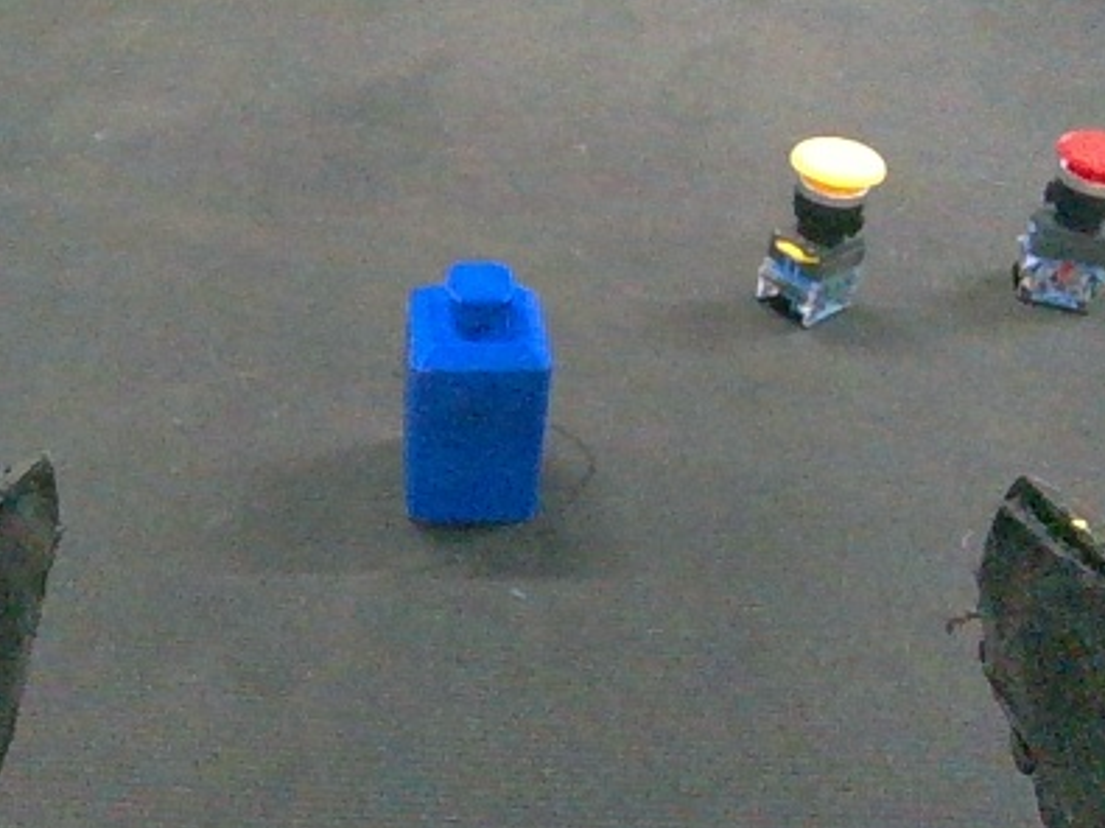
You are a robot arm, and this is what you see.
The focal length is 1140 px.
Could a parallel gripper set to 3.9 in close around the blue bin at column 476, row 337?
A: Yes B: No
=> A
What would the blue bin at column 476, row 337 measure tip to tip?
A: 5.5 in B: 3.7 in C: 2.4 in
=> B
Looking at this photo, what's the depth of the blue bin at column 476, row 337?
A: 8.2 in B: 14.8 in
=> B
